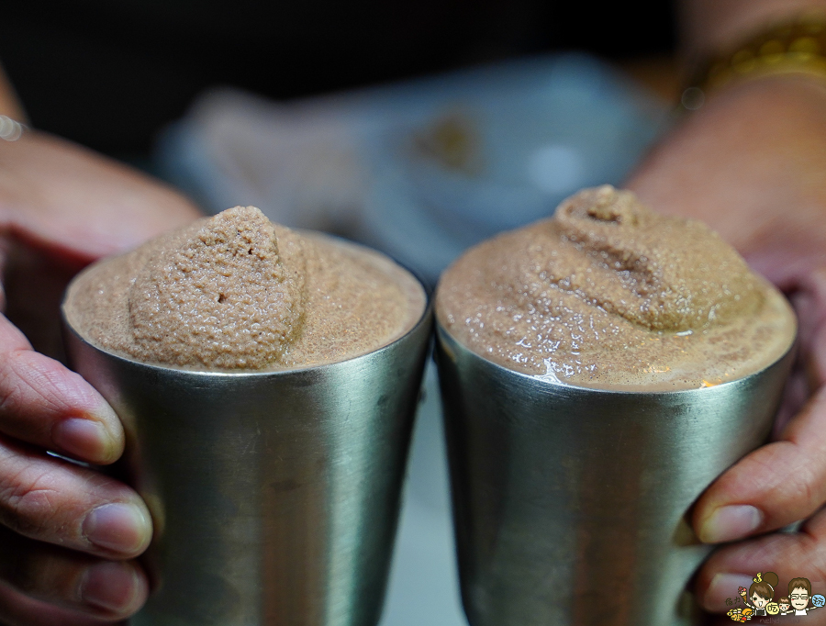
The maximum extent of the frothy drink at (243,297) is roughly 81mm.
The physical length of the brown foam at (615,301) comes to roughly 84mm.
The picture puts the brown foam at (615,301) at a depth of 258mm.
